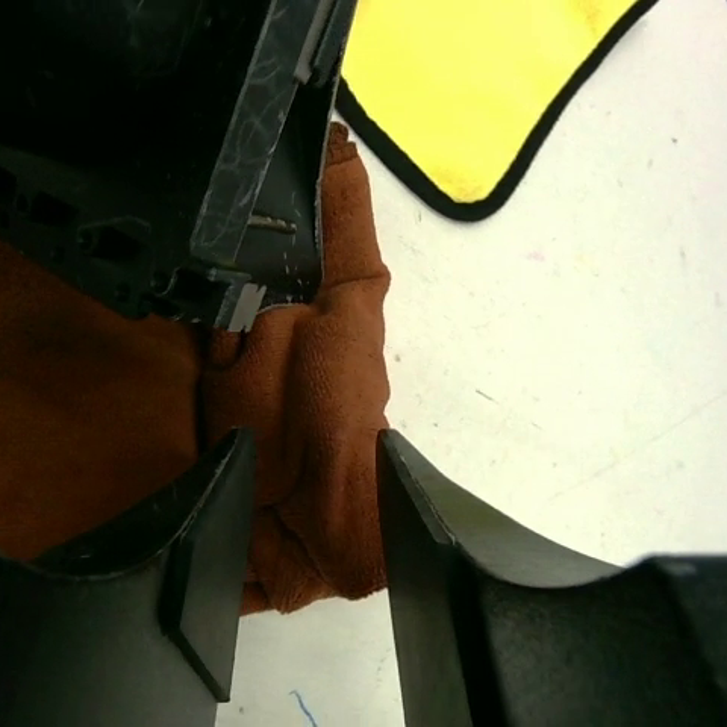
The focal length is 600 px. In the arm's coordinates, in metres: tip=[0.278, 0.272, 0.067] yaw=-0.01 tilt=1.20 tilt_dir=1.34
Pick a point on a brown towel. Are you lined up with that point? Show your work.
Brown towel: at (2, 412)
Where the gripper would land if it went straight down: (277, 454)
Gap right in the picture: about -0.070 m
Gap up in the picture: about 0.007 m
Picture right, in the arm's axes = (cos(yaw), sin(yaw)) = (cos(-0.01), sin(-0.01)) = (1.000, -0.010)
Picture up, in the arm's axes = (-sin(yaw), cos(yaw)) = (0.010, 1.000)
Move = gap right * picture right + gap up * picture up = -0.070 * (1.000, -0.010) + 0.007 * (0.010, 1.000) = (-0.070, 0.008) m
Target = tip + move = (0.278, 0.272) + (-0.070, 0.008) = (0.208, 0.280) m
Length of the move = sqrt((-0.070)^2 + 0.008^2) = 0.070 m
Lined up (within 0.02 m)? 0.070 >= 0.02, so no
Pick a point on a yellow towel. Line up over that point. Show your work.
Yellow towel: at (456, 87)
Where the gripper would land if it went straight down: (277, 454)
Gap right in the picture: about 0.100 m
Gap up in the picture: about 0.184 m
Picture right, in the arm's axes = (cos(yaw), sin(yaw)) = (cos(-0.01), sin(-0.01)) = (1.000, -0.010)
Picture up, in the arm's axes = (-sin(yaw), cos(yaw)) = (0.010, 1.000)
Move = gap right * picture right + gap up * picture up = 0.100 * (1.000, -0.010) + 0.184 * (0.010, 1.000) = (0.102, 0.183) m
Target = tip + move = (0.278, 0.272) + (0.102, 0.183) = (0.380, 0.455) m
Length of the move = sqrt(0.102^2 + 0.183^2) = 0.210 m
Lined up to begin with (within 0.02 m)? 0.210 >= 0.02, so no
